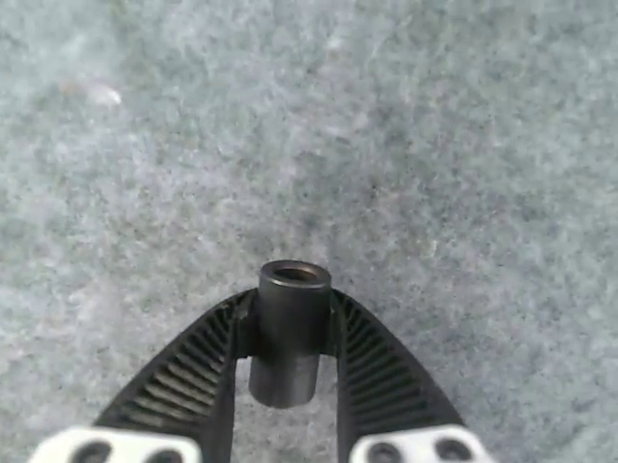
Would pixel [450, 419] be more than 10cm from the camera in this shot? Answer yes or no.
no
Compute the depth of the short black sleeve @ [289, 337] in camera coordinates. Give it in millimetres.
~105mm
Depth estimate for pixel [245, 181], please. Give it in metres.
~0.121m
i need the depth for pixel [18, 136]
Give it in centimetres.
~11.6cm
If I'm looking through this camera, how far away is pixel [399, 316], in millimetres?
~129mm
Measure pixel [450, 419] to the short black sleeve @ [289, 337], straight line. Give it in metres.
~0.041m
